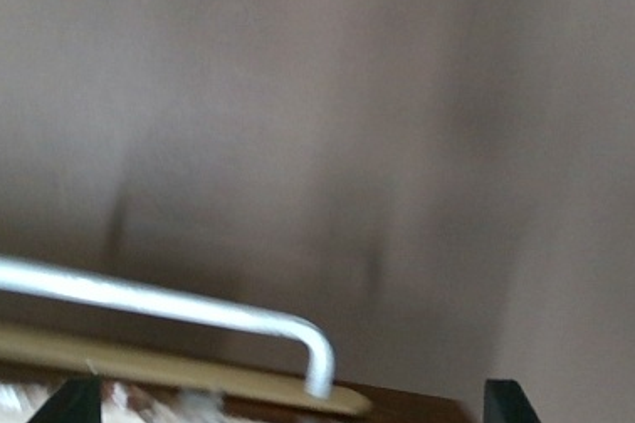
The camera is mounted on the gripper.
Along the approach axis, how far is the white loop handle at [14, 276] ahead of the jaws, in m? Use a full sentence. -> The along-axis distance from the fingertips to the white loop handle at [14, 276] works out to 0.171 m.
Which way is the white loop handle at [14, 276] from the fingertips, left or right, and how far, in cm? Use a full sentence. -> I need to move sideways to line up with the white loop handle at [14, 276], and the move is 15.6 cm left.
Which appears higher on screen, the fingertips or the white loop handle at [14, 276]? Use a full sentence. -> In the camera image, the white loop handle at [14, 276] appears higher than the fingertips.
